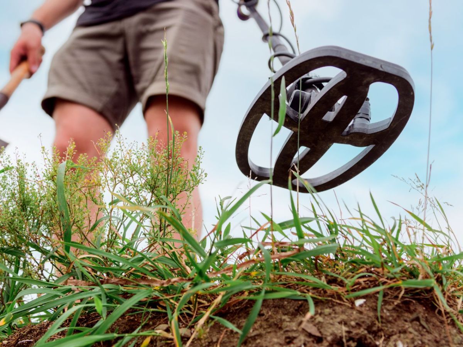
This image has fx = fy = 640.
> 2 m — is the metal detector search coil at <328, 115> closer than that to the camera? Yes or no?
Yes
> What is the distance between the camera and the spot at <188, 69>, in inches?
~44.6 in
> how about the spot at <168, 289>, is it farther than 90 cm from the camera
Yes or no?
No
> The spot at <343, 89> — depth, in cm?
~85.4 cm
